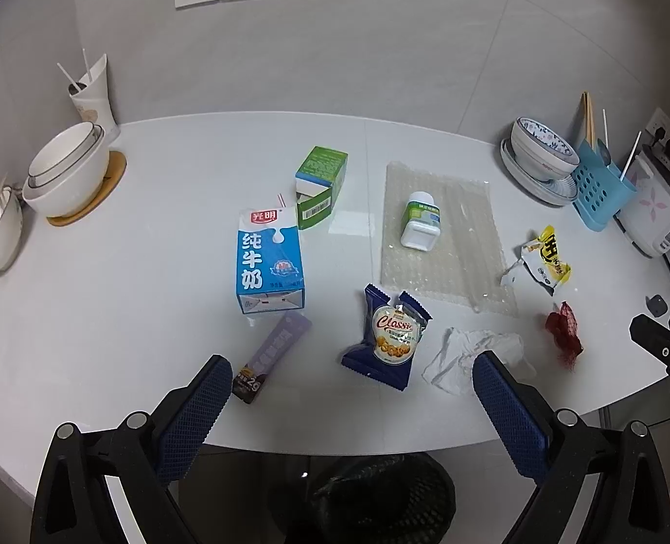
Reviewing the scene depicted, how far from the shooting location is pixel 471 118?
19.73 inches

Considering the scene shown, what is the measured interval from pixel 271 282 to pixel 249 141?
1.001ft

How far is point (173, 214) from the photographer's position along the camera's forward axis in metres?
0.360

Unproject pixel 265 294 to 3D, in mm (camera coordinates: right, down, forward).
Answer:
(-64, 20, 270)

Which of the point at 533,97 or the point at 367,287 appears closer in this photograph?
the point at 367,287

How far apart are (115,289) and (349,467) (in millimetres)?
498

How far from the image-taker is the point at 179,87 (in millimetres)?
445

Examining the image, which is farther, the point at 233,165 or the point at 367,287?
the point at 233,165

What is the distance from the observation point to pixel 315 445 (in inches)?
9.22

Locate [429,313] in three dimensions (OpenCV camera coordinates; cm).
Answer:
(10.3, 4.5, 31.6)

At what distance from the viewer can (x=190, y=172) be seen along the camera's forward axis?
0.406 m

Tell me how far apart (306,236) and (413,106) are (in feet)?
1.171

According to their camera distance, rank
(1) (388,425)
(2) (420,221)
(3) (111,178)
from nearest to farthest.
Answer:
(1) (388,425) → (2) (420,221) → (3) (111,178)

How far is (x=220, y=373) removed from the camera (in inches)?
3.74

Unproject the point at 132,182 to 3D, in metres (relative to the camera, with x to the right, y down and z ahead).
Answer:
(-0.329, -0.145, 0.390)

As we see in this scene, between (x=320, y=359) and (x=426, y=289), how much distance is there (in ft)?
0.475

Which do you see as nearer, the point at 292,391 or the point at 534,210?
the point at 292,391

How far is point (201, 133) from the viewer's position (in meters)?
0.467

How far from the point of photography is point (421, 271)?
34.3 cm

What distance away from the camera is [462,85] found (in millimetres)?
442

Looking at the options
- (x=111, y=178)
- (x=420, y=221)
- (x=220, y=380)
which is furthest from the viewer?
(x=111, y=178)

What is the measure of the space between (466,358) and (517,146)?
41.3 centimetres

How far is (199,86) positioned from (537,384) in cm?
72.1
